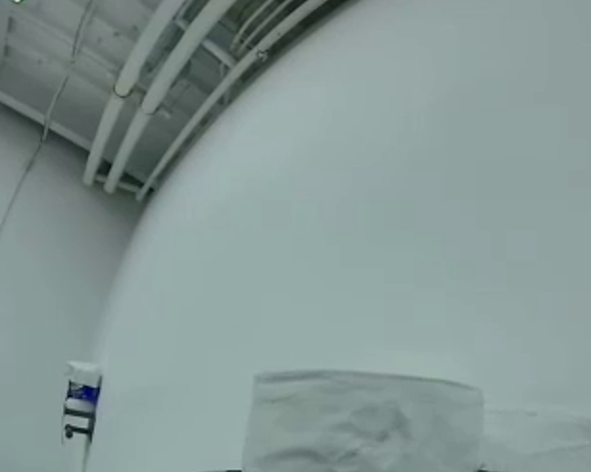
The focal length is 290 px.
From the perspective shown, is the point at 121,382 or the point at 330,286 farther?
the point at 121,382

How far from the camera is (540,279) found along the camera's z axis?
0.109 metres

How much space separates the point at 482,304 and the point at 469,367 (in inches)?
1.35

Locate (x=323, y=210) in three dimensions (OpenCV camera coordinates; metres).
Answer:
(0.026, -0.025, 0.282)

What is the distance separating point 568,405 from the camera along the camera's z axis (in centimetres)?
7.0

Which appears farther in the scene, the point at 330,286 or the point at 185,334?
the point at 185,334

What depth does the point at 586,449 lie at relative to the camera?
55mm

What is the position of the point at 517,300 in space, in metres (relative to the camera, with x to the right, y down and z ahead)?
(0.106, 0.025, 0.113)

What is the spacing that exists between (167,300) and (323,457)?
546 mm

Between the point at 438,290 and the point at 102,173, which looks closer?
the point at 438,290

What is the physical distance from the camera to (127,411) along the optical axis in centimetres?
49.2

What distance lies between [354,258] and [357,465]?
166 millimetres

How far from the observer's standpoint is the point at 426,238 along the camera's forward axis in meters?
0.174

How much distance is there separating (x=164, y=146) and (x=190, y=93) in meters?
0.464

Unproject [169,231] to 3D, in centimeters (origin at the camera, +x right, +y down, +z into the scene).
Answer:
(-36.7, -2.5, 86.4)

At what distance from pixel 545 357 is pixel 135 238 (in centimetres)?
194.6

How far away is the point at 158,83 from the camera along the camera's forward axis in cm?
143.4

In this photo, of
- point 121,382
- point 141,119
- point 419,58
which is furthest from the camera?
point 141,119

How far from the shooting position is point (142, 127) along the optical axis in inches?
65.34

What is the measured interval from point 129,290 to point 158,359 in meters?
0.679

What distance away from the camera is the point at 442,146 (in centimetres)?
21.0

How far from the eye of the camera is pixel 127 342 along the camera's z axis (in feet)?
2.324

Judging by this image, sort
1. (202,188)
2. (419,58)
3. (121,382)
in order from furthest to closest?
(202,188), (121,382), (419,58)
